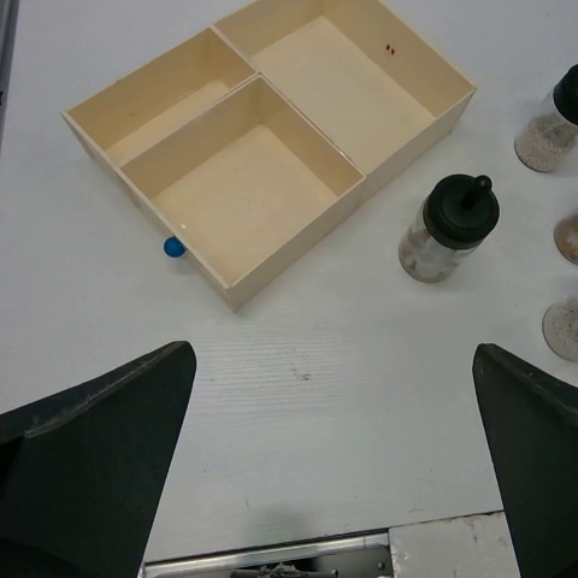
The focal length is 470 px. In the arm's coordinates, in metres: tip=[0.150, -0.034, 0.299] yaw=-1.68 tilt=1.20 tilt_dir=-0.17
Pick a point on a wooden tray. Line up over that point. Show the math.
Wooden tray: pixel (207, 135)
Going straight down, the gripper lands at: (293, 415)
Error right in the picture ≈ -0.097 m
Error up in the picture ≈ 0.262 m
Picture right, in the arm's axes = (cos(yaw), sin(yaw)) = (cos(-1.68), sin(-1.68)) = (-0.109, -0.994)
Picture up, in the arm's axes = (-sin(yaw), cos(yaw)) = (0.994, -0.109)
Move = error right × picture right + error up × picture up = -0.097 × (-0.109, -0.994) + 0.262 × (0.994, -0.109) = (0.271, 0.068) m
Target = tip + move = (0.150, -0.034) + (0.271, 0.068) = (0.421, 0.034) m
Length of the move = √(0.271² + 0.068²) = 0.279 m
Already lined up (within 0.02 m)? 0.279 ≥ 0.02, so no
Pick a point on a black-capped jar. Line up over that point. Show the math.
Black-capped jar: pixel (459, 213)
Going straight down, the gripper lands at: (293, 415)
Error right in the picture ≈ 0.124 m
Error up in the picture ≈ 0.155 m
Picture right, in the arm's axes = (cos(yaw), sin(yaw)) = (cos(-1.68), sin(-1.68)) = (-0.109, -0.994)
Picture up, in the arm's axes = (-sin(yaw), cos(yaw)) = (0.994, -0.109)
Move = error right × picture right + error up × picture up = 0.124 × (-0.109, -0.994) + 0.155 × (0.994, -0.109) = (0.141, -0.140) m
Target = tip + move = (0.150, -0.034) + (0.141, -0.140) = (0.291, -0.174) m
Length of the move = √(0.141² + (-0.140)²) = 0.199 m
Already lined up (within 0.02 m)? 0.199 ≥ 0.02, so no
